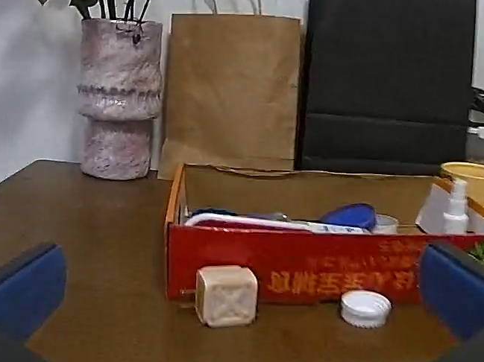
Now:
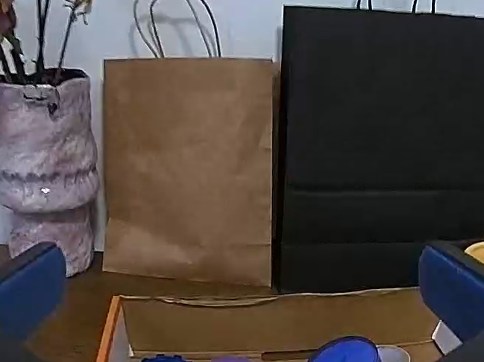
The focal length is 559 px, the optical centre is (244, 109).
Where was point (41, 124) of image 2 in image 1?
[126, 50]
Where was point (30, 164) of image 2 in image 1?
[114, 80]
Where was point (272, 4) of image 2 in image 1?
out of view
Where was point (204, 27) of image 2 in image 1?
out of view
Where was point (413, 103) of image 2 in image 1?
[404, 53]
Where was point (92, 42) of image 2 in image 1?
[163, 2]
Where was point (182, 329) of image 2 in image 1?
[227, 194]
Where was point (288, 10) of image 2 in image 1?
out of view
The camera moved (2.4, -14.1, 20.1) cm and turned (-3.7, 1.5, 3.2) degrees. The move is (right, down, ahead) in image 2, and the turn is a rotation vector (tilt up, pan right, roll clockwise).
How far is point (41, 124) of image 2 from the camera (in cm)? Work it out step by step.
Match in image 1: (126, 50)
Lens distortion: too large to triangulate
Depth by eye ≈ 57.5 cm
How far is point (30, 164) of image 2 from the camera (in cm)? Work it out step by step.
Match in image 1: (114, 80)
Lens distortion: too large to triangulate
Depth by eye ≈ 57.9 cm
